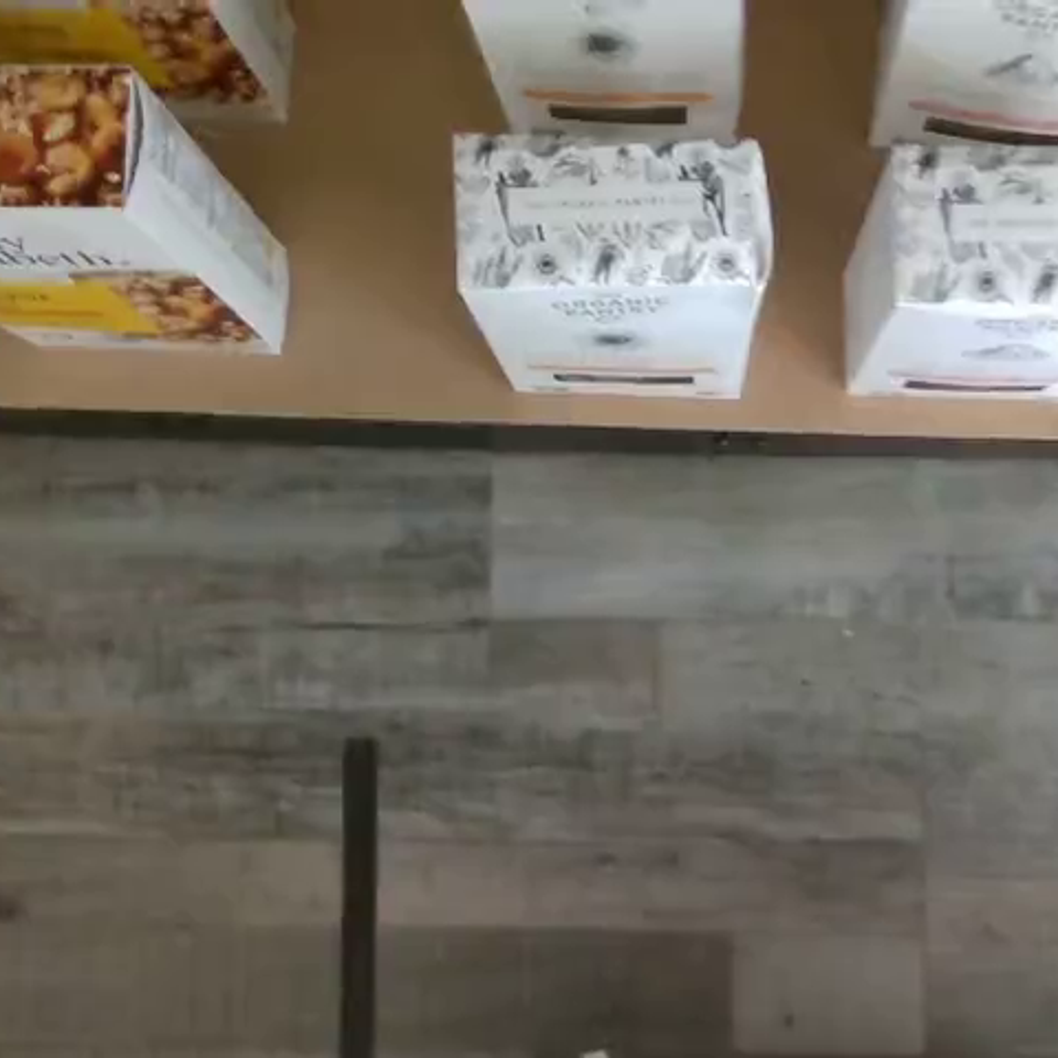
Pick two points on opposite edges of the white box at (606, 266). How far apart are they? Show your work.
Real span ≈ 12.3 cm
Endpoints: (458, 263), (769, 270)
Span in pixels = √((769 - 458)² + (270 - 263)²) = 311 px
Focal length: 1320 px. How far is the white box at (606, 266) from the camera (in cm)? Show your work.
Distance = focal length × real span / span in pixels = 1320 × 12.3 / 311 = 52.2 cm
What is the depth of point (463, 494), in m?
0.773
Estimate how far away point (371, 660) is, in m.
0.760
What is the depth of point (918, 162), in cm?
52.9
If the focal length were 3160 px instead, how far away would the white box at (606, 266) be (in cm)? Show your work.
Distance = focal length × real span / span in pixels = 3160 × 12.3 / 311 = 125.0 cm
